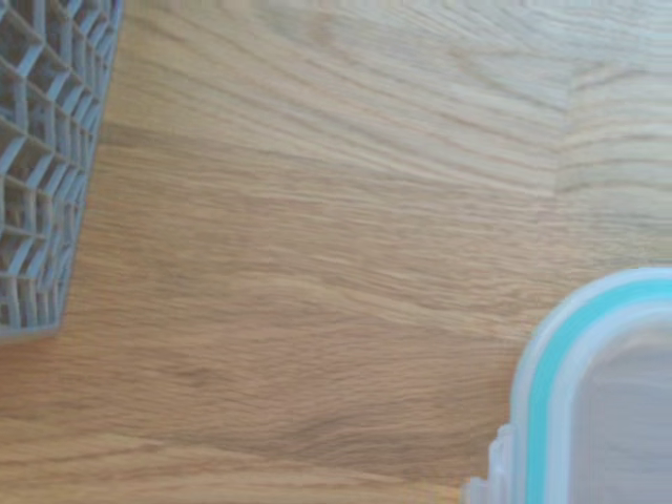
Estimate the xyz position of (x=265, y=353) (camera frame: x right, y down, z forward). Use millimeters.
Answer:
(-27, 32, 209)

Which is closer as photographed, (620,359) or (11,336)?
(11,336)

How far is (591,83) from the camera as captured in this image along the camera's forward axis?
0.221 meters

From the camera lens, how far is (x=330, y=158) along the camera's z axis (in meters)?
0.215

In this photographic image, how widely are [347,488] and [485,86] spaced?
144 millimetres

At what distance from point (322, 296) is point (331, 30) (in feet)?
0.302

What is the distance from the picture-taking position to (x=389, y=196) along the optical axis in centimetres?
21.5

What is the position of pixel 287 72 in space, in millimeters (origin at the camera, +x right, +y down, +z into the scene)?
(-20, -63, 217)

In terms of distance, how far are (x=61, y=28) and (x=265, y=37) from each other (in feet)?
0.224

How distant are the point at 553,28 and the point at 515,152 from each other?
1.83 inches

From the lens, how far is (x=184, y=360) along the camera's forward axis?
0.208 m

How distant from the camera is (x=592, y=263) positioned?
0.216m

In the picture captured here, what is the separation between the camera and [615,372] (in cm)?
21.2

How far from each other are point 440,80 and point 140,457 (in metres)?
0.161

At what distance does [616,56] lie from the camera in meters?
0.223

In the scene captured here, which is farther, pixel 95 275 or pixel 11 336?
pixel 95 275

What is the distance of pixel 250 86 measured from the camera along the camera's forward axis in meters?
0.216

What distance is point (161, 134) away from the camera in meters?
0.214

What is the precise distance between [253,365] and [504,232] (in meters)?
0.096

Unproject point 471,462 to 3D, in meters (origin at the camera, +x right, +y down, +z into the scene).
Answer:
(0.042, 0.068, 0.209)
